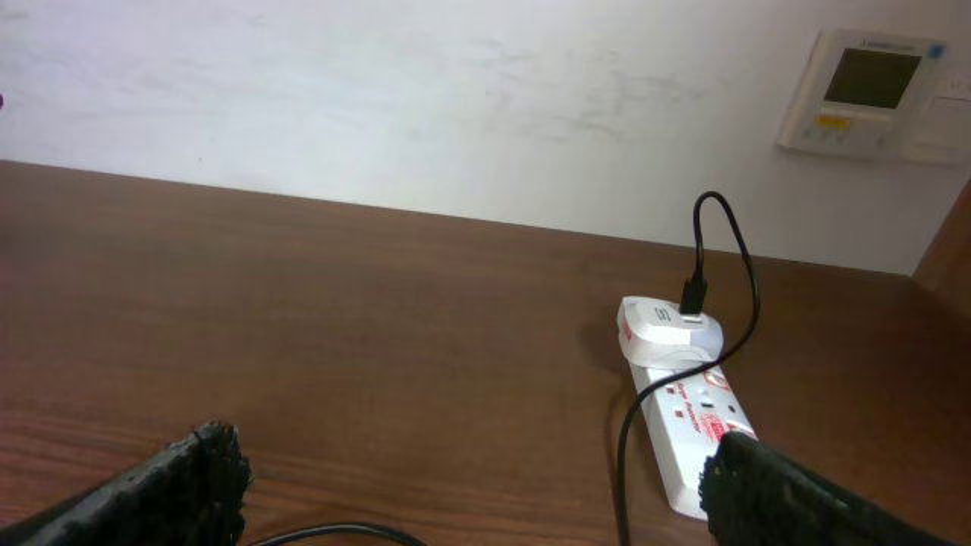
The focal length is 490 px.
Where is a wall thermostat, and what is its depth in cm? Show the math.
Location: (868, 84)
Endpoints: (855, 157), (869, 32)
Apparent size = √((869 − 855)² + (157 − 32)²) = 126 px
Physical size ≈ 13.1 cm
Distance = focal length × physical size ÷ apparent size = 490 × 13.1 ÷ 126 = 50.9 cm
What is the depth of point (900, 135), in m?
0.549
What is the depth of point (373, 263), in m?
0.503
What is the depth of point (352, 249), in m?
0.524
